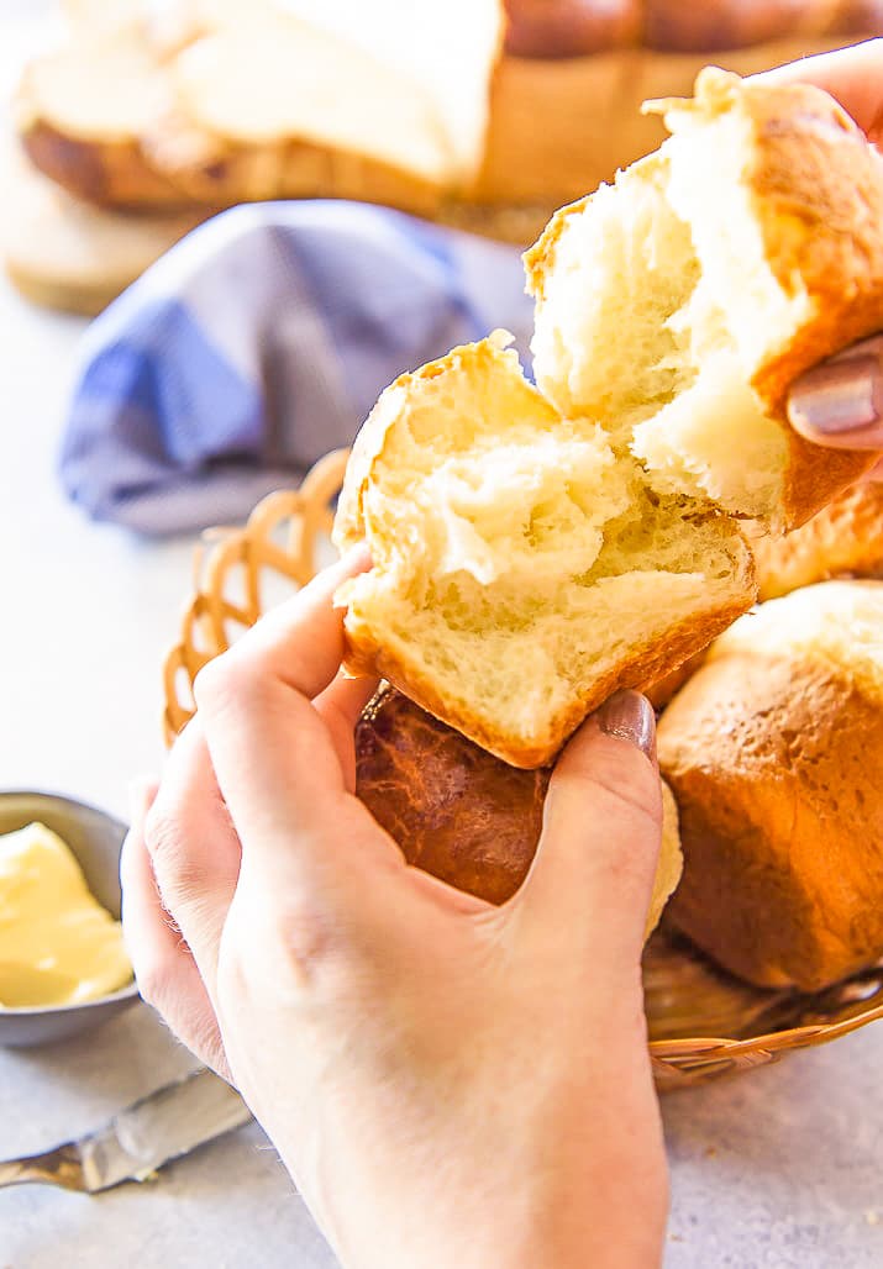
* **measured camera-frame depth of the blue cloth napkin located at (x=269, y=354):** 0.632m.
